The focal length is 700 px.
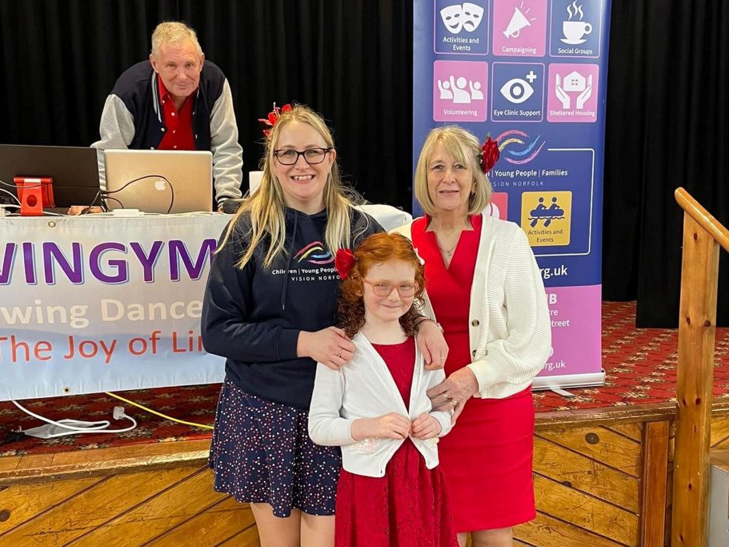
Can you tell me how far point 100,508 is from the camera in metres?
2.53

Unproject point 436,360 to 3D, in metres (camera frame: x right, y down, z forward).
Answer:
(0.18, 0.22, 1.77)

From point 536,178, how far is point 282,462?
206 centimetres

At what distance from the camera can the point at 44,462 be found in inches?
99.6

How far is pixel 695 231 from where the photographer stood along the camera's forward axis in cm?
281

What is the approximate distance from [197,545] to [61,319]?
99 centimetres

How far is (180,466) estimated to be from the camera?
2.57 metres

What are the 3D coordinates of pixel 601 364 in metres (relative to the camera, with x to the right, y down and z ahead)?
(1.22, 0.47, 3.61)

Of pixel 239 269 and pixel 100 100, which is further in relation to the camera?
pixel 100 100

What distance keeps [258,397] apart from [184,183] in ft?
4.42

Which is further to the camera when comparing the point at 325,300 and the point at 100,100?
the point at 100,100

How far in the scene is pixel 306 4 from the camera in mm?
4881

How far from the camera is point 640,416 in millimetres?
3013

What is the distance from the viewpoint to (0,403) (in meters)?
3.27

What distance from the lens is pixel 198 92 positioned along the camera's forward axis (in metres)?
3.56

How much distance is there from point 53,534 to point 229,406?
3.56 feet

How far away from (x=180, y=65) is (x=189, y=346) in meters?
1.40

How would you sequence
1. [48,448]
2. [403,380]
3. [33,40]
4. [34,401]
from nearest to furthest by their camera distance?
[403,380] → [48,448] → [34,401] → [33,40]

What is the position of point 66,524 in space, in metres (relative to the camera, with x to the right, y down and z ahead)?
(-1.06, 0.90, 2.51)

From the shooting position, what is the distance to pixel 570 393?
3.34 m

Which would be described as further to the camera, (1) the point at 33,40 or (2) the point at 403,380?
(1) the point at 33,40

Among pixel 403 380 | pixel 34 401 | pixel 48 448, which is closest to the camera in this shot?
pixel 403 380

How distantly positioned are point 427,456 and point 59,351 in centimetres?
160
